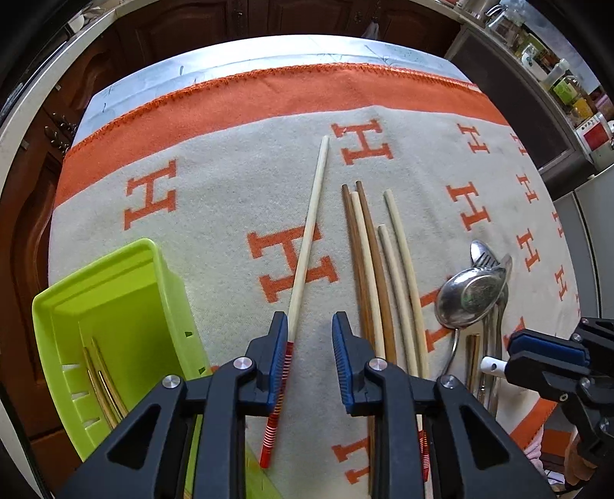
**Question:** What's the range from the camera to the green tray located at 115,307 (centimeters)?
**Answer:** 11.9 cm or so.

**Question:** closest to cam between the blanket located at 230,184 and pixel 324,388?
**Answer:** I'd say pixel 324,388.

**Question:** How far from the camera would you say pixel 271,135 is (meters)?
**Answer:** That's 0.165 m.

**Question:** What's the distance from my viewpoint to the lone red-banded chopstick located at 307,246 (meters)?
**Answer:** Close to 0.145 m.

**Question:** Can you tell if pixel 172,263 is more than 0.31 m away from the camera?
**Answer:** no

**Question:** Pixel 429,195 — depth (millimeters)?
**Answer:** Somewhere near 172 mm.

